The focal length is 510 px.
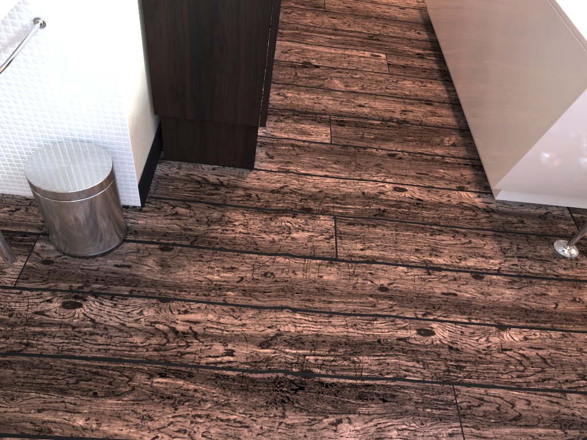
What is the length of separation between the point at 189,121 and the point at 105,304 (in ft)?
2.18

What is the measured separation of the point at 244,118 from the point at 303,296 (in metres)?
0.62

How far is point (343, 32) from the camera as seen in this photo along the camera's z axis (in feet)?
8.91

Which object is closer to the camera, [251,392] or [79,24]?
[79,24]

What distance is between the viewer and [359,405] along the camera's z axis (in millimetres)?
1309

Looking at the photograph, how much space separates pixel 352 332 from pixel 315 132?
3.08ft

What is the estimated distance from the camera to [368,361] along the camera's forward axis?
4.56ft

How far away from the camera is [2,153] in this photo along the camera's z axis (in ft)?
4.86

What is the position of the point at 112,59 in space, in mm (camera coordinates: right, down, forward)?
(-440, -438, 1231)

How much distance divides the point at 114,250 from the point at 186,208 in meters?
0.28

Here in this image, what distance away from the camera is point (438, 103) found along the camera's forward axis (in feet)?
7.68

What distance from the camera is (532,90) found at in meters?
1.56

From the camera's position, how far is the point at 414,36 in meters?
2.80

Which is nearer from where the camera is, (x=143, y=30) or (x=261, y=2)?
(x=261, y=2)

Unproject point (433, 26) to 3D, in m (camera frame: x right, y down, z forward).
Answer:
(0.78, -1.20, 2.84)

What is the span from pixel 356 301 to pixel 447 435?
1.43 feet

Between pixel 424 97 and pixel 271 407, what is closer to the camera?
pixel 271 407

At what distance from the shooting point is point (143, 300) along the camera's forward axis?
4.67ft

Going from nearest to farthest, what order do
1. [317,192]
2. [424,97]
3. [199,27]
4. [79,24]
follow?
[79,24] → [199,27] → [317,192] → [424,97]

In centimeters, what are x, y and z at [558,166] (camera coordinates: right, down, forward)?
(84, -24, 162)

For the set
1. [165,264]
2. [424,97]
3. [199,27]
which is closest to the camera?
[199,27]

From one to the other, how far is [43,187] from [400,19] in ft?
7.78

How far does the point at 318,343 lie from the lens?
1408mm
